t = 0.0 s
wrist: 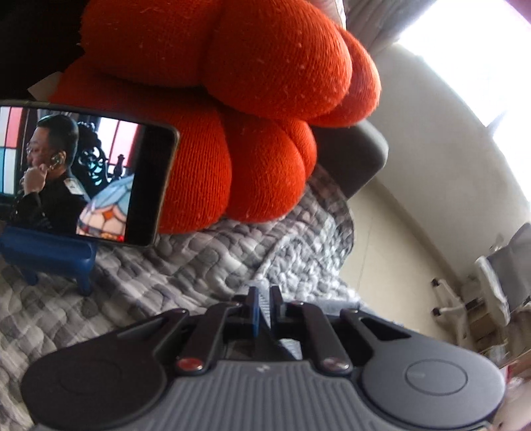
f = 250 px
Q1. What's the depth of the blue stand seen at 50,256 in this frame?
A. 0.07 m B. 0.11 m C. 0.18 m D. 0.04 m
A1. B

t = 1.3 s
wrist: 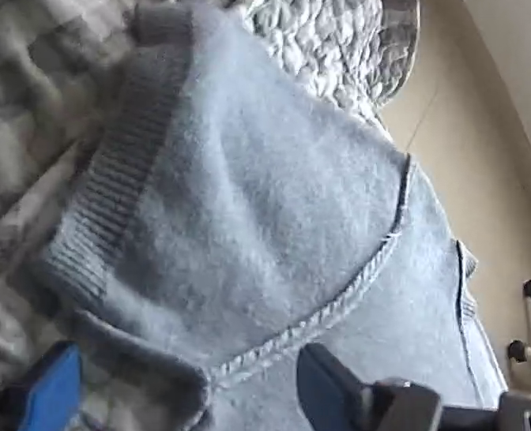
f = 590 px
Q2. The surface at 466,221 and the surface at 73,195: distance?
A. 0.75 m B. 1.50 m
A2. B

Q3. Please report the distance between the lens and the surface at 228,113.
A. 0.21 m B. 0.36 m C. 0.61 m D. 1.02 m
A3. A

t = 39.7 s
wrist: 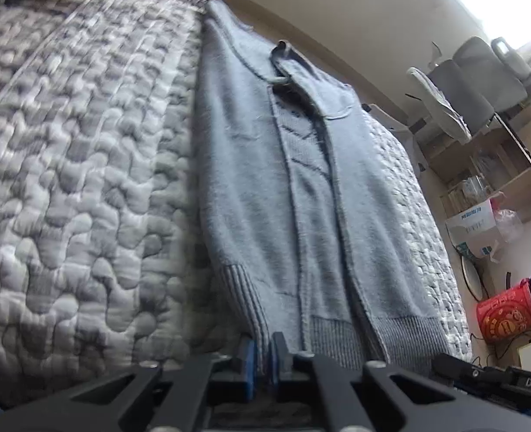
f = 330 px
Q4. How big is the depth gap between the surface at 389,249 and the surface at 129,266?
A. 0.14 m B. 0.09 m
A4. A

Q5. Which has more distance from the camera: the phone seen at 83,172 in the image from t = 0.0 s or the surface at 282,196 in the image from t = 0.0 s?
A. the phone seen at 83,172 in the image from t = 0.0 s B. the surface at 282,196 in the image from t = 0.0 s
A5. B

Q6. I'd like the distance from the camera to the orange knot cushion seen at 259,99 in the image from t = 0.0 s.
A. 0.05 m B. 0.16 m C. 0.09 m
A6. B

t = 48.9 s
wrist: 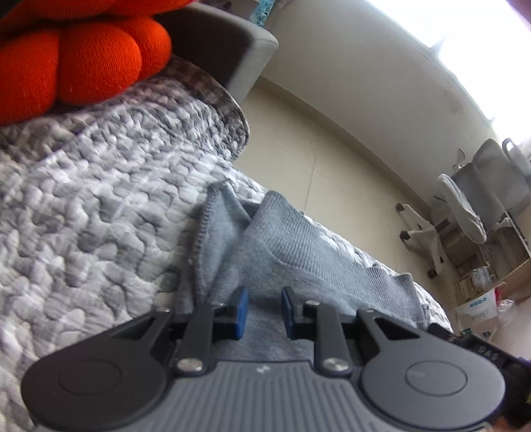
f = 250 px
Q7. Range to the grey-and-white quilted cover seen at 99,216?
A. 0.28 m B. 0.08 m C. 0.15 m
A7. C

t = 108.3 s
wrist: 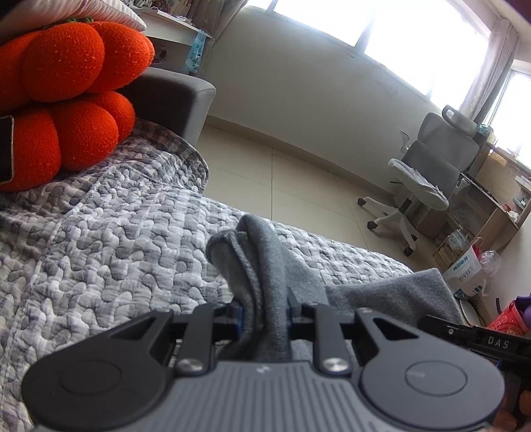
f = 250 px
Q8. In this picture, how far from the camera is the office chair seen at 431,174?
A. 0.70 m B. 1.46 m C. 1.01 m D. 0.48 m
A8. B

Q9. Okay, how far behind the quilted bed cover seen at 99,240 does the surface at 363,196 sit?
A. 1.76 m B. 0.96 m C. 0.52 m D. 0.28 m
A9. A

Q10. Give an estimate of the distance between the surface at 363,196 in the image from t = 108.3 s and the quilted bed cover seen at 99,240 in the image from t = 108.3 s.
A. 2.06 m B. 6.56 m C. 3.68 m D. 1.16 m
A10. A

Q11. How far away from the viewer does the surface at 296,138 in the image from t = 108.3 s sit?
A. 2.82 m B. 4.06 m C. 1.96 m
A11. C

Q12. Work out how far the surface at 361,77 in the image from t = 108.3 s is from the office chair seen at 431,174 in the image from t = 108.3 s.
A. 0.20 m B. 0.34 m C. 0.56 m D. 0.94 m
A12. D

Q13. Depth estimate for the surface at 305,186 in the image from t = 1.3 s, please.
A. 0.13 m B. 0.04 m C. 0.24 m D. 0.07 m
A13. C

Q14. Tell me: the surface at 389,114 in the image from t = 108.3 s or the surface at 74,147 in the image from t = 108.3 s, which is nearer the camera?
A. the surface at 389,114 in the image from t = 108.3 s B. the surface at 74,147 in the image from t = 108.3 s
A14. B

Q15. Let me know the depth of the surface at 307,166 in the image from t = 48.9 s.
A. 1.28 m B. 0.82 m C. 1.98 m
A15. A

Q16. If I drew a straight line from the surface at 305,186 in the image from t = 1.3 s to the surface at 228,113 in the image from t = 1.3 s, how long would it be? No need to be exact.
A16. 0.05 m

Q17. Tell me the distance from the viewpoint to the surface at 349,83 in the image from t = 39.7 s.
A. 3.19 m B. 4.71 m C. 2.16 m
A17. C

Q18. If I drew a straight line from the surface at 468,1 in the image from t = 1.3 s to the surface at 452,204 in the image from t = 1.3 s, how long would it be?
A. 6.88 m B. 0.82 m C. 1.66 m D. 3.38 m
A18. B

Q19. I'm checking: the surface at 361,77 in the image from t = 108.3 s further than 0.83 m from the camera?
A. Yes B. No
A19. A

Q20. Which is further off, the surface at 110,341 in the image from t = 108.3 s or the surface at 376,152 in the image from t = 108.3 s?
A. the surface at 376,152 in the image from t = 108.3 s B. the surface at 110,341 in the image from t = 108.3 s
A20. A

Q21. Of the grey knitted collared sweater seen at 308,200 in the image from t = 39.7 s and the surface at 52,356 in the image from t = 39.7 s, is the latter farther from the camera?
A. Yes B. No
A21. B

